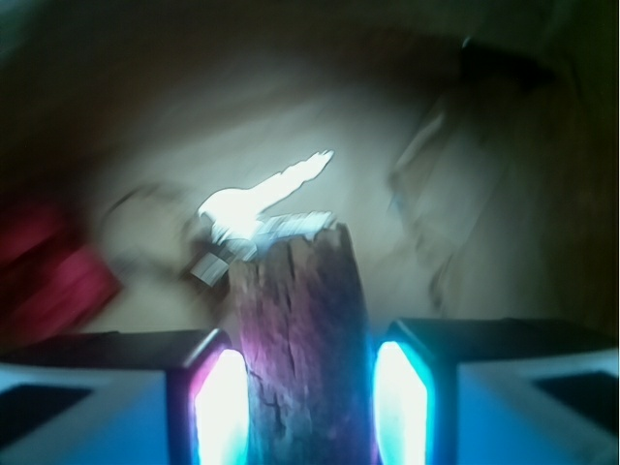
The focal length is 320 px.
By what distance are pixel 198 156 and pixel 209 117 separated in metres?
0.018

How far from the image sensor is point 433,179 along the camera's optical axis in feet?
0.466

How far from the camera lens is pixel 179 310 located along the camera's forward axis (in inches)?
5.67

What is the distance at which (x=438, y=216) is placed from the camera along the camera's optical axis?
0.142 metres

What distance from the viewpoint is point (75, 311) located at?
0.125 meters

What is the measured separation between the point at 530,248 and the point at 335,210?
0.089 metres

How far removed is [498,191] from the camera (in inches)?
5.44

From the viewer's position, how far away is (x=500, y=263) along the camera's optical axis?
140 mm

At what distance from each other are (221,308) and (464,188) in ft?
0.400

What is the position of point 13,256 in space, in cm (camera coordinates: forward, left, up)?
(10.7, 10.2, -0.7)

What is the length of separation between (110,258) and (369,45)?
149mm

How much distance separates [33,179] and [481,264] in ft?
0.699

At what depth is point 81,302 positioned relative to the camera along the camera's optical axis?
0.409ft

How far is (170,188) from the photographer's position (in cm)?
14.6

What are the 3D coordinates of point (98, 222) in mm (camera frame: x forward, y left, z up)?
(145, 91, 7)

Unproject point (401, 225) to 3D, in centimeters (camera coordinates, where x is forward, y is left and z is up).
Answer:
(14.4, -4.8, 0.5)

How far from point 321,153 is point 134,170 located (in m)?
0.087

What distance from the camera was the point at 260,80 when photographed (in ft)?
0.441
